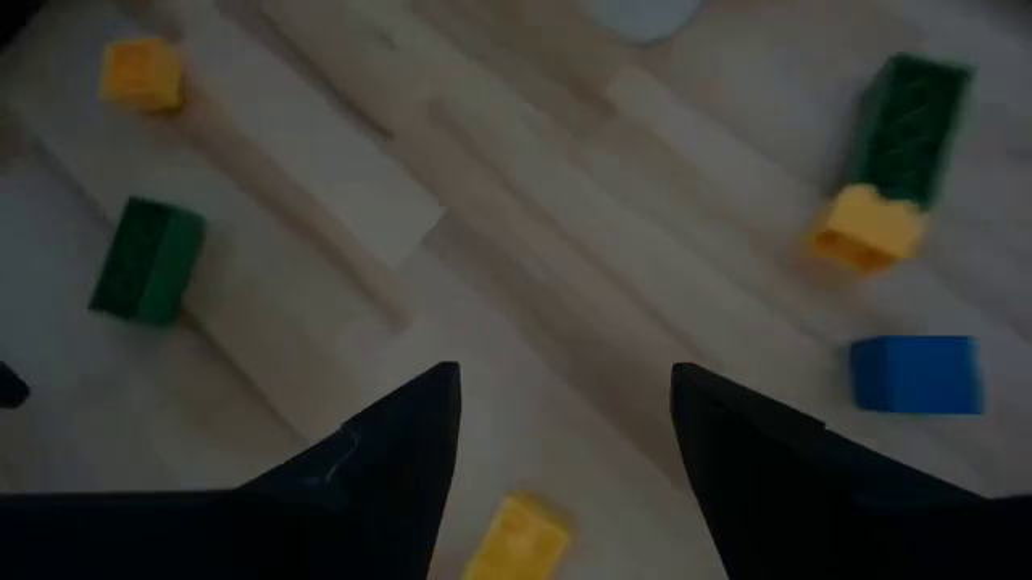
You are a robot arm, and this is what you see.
Sliding the yellow block at column 141, row 81 over to the yellow brick at column 873, row 226 would move it in the image in this vertical direction: down.
To reach the yellow block at column 141, row 81, the yellow brick at column 873, row 226 would have to move horizontally in the image, toward the left.
direction to move the yellow brick at column 873, row 226 to reach the green brick at column 158, row 236, left or right: left
Sliding the yellow block at column 141, row 81 over to the green brick at column 158, row 236 would move it in the image in this vertical direction: down.
